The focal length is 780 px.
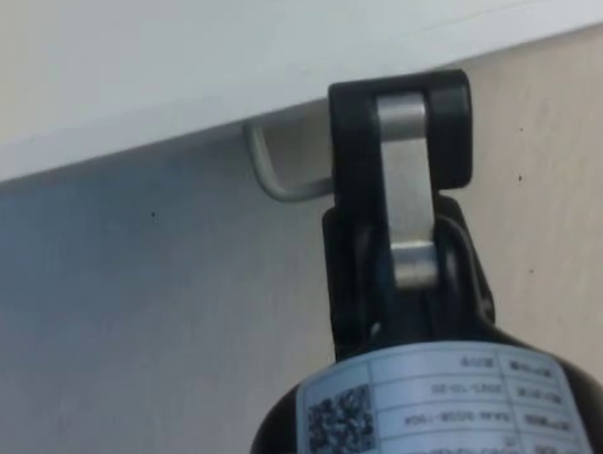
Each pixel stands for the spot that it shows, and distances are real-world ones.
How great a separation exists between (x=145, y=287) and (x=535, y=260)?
0.845 ft

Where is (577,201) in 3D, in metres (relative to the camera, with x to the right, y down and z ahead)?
(0.179, -0.017, 0.523)

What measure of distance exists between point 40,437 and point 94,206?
15.8 centimetres

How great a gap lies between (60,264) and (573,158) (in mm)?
348

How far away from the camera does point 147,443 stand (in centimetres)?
51.5

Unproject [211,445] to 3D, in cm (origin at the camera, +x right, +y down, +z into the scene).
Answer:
(-6.0, 14.4, 51.4)

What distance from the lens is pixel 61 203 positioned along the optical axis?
529mm

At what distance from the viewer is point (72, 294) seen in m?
0.524

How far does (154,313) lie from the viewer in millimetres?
522

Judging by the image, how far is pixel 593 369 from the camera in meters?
0.514

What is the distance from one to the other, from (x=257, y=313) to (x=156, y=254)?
0.079 meters

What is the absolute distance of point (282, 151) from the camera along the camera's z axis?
1.738 ft

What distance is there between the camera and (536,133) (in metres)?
0.526

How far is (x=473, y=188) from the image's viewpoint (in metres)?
0.524
